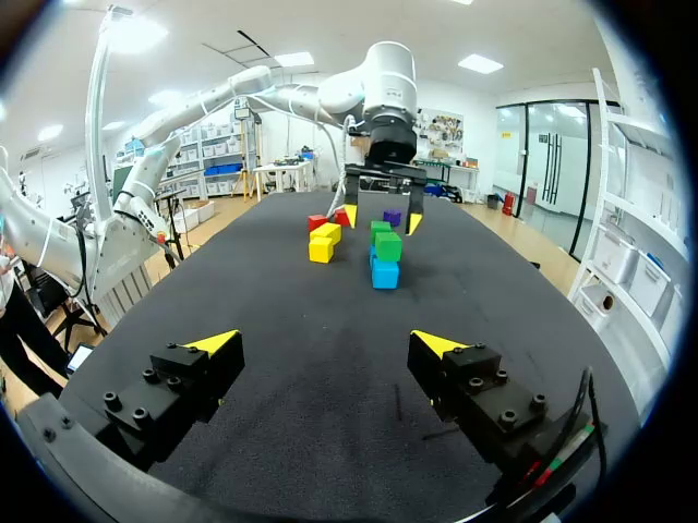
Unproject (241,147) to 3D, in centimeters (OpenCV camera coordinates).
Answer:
(-181.6, -209.5, 398.5)

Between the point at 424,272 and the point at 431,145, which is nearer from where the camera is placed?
the point at 424,272

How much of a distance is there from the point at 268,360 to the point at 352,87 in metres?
0.429

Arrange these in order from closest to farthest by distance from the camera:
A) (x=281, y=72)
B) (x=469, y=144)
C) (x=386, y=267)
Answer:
(x=386, y=267) → (x=281, y=72) → (x=469, y=144)

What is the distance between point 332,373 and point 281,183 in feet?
10.080

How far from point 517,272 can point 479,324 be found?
19.3 centimetres

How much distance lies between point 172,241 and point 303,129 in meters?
3.548

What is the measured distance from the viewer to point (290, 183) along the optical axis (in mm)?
4164

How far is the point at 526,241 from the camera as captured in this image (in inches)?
92.90

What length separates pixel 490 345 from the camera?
0.619ft

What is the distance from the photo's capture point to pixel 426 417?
0.434 feet

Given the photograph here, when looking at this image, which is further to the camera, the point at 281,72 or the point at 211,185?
the point at 211,185

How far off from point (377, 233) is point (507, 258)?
0.973ft

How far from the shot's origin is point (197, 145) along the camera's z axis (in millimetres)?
3956

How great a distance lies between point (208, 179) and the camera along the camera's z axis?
13.955ft

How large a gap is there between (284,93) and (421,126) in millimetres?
4429

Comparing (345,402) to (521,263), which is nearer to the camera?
(345,402)

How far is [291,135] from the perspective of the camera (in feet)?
13.263

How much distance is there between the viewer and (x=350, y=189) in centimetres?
35.5

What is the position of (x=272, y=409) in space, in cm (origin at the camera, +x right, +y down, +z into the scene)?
(-4.7, 12.1, 14.3)

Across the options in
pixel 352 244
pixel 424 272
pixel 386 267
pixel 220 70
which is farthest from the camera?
pixel 220 70

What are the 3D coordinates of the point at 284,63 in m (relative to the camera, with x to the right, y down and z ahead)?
(-0.843, -3.261, 2.901)

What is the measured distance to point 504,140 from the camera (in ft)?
11.264
